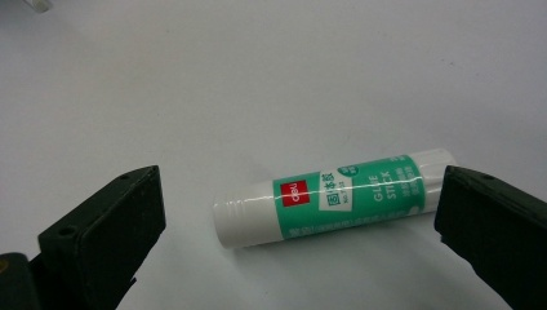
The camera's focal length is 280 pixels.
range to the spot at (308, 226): 112 millimeters
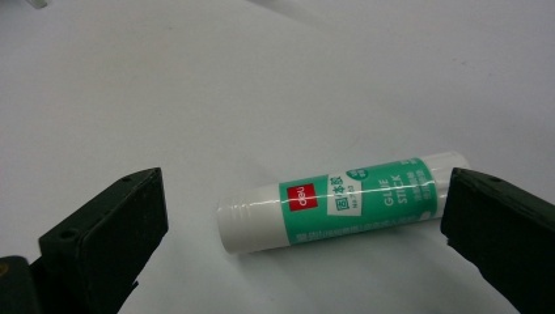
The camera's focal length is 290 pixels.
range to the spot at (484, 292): 104 millimeters
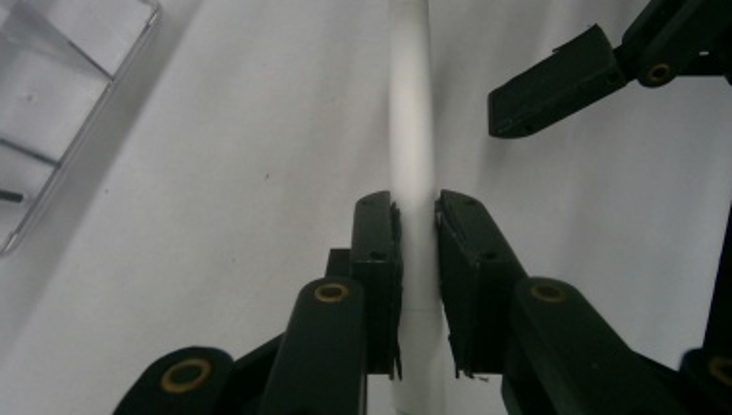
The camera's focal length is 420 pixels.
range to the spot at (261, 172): 172 millimeters
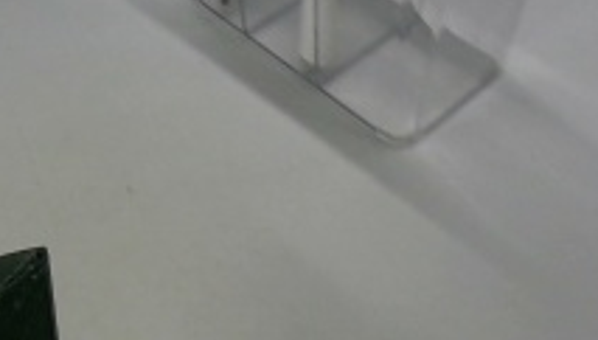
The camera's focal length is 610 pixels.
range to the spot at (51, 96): 237 millimeters
